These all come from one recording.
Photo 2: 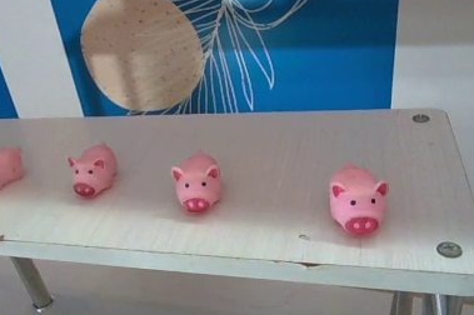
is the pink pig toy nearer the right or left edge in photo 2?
Left
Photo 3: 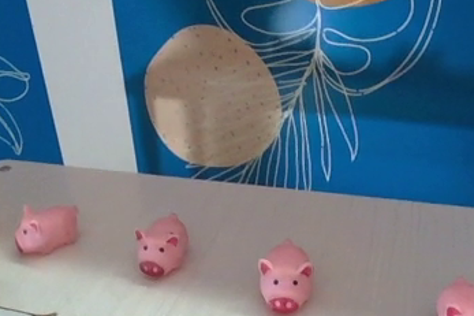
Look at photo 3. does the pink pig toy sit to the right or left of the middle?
Left
